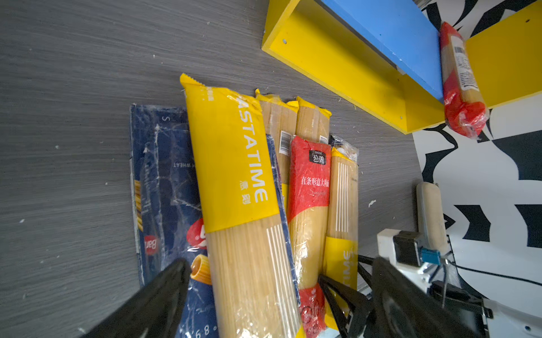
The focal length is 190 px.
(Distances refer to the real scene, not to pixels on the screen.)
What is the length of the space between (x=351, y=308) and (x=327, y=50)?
1.578 feet

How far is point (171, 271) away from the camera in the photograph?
0.084m

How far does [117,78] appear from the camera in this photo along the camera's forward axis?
9.65 inches

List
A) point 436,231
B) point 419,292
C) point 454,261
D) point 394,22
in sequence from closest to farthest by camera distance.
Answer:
1. point 419,292
2. point 394,22
3. point 436,231
4. point 454,261

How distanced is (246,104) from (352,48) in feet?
1.442

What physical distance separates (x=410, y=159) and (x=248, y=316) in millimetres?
622

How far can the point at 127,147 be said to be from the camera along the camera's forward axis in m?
0.237

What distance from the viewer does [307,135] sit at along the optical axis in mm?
362

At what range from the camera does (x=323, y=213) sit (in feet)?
1.029

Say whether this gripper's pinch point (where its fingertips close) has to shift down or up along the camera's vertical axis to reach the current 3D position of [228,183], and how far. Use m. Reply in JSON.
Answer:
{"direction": "up", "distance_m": 0.031}

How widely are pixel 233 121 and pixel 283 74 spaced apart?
235 millimetres

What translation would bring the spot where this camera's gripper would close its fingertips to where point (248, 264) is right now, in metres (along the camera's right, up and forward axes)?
(-0.026, -0.037, 0.078)

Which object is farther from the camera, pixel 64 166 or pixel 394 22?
pixel 394 22

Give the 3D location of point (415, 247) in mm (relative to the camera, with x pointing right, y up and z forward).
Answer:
(158, -93, 219)

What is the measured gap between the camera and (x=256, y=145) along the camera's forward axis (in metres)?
0.214

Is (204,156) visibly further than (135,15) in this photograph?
No

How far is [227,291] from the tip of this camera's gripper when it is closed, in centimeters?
9.4

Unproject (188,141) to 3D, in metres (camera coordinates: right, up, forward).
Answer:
(-0.092, 0.019, 0.194)

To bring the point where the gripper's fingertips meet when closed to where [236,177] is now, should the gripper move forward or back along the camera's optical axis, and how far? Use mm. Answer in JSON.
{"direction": "forward", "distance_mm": 94}

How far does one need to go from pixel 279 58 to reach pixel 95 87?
29.8 cm

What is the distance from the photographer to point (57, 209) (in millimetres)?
198

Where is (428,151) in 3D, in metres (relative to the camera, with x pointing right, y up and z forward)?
(0.514, 0.030, 0.648)

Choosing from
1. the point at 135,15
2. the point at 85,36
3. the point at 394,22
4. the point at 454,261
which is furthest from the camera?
the point at 454,261

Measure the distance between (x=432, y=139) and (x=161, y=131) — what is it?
778mm

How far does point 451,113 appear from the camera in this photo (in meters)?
0.404

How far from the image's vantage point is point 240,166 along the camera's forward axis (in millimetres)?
194

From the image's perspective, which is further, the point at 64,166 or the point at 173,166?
the point at 64,166
